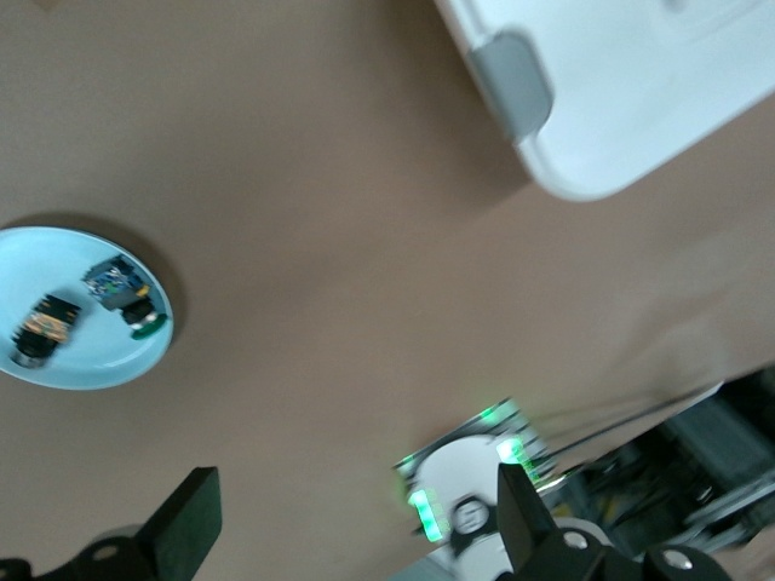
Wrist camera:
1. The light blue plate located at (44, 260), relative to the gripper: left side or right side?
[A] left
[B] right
[A] left
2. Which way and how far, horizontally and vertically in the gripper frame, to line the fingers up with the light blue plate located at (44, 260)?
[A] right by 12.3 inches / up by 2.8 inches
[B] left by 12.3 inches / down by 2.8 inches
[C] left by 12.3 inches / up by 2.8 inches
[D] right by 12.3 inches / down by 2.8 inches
[C] left by 12.3 inches / up by 2.8 inches
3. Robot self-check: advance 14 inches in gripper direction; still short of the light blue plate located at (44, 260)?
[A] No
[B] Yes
[A] No
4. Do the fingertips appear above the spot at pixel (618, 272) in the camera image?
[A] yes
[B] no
[B] no
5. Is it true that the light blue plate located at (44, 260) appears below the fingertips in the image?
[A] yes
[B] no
[B] no
